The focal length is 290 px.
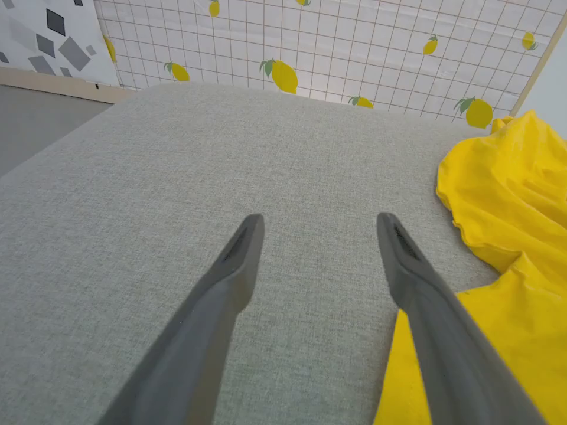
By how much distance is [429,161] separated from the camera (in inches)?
10.52

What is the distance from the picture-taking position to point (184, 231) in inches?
7.90

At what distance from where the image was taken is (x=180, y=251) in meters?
0.189

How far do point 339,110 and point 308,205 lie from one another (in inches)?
7.82

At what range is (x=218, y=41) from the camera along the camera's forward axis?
32.16 inches

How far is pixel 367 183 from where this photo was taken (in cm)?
23.7

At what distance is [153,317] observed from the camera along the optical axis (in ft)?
0.523

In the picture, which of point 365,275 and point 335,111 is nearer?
point 365,275

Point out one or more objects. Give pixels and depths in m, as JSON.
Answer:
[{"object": "lemon-printed grid panel", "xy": [346, 47], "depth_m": 0.744}]

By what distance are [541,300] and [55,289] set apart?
0.267 meters

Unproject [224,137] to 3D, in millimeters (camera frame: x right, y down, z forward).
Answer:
(-57, -75, 286)

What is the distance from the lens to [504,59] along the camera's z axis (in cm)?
66.4

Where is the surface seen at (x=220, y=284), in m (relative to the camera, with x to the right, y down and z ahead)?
(-0.017, 0.020, 0.081)

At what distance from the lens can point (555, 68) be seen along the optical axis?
769mm

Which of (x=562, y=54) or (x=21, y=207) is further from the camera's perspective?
(x=562, y=54)

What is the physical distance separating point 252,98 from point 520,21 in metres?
0.724

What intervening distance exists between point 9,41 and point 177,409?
4.726 ft

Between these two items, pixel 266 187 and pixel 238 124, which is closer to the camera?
pixel 266 187
